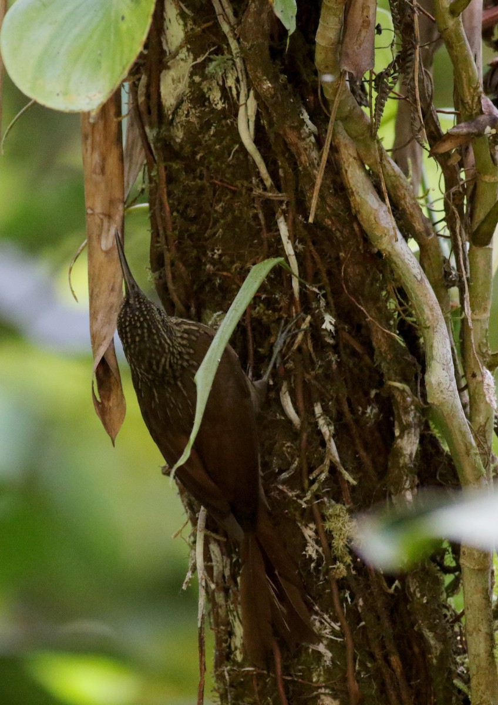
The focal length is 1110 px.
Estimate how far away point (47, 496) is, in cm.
77.9
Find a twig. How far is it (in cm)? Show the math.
Pixel: (326, 148)
Edge pixels: (309, 222), (343, 71)
Apparent span = sqrt((343 - 309)**2 + (222 - 71)**2) = 155 px
Physical span ~ 7.7 cm
Depth = focal length * physical span / apparent span = 1110 * 7.7 / 155 = 55.1 cm
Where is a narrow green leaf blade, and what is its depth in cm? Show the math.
Pixel: (222, 344)
Edge pixels: (171, 475), (266, 259)
Apparent span = sqrt((266 - 171)**2 + (475 - 259)**2) = 236 px
Physical span ~ 9.9 cm
Depth = focal length * physical span / apparent span = 1110 * 9.9 / 236 = 46.6 cm
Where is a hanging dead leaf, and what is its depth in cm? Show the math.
Pixel: (104, 254)
Edge pixels: (104, 104), (113, 443)
Apparent span = sqrt((113 - 104)**2 + (443 - 104)**2) = 339 px
Physical span ~ 18.2 cm
Depth = focal length * physical span / apparent span = 1110 * 18.2 / 339 = 59.6 cm
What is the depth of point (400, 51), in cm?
57.3
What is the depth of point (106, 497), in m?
0.81
